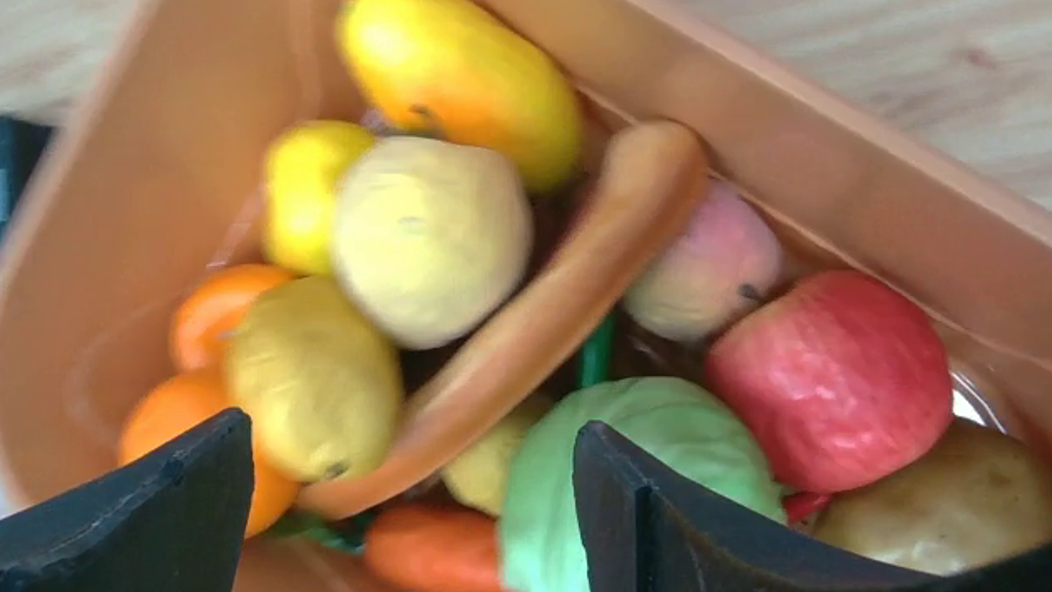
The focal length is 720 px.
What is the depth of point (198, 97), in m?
0.294
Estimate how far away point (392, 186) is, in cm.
24.8
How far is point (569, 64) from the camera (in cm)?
28.2
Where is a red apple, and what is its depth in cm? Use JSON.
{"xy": [828, 368], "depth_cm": 23.1}
